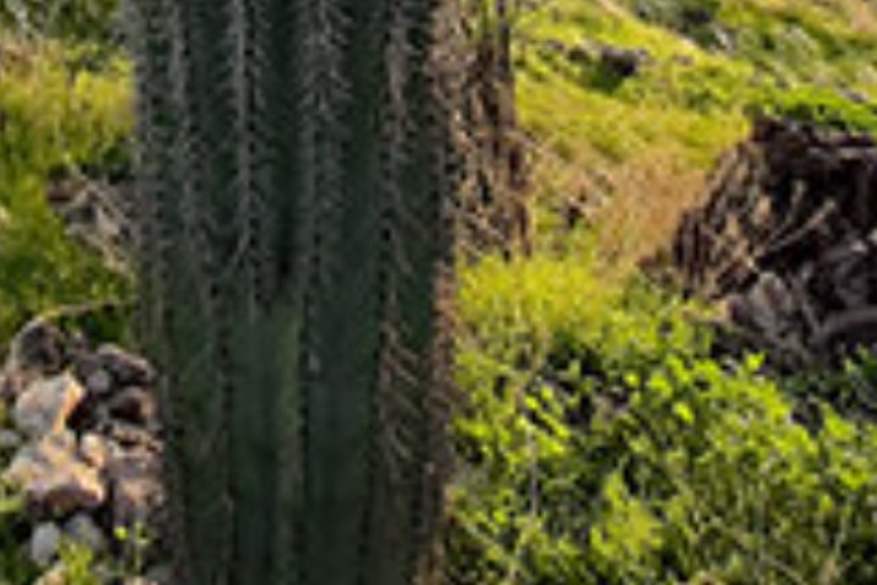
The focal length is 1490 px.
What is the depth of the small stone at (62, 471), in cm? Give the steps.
Edge pixels: (3, 477), (105, 477)
Actual span: about 22.1 cm
Span in the image = 105 - 3 = 102 px
Distance from the camera = focal length * actual span / span in the image = 1490 * 22.1 / 102 = 322.8 cm
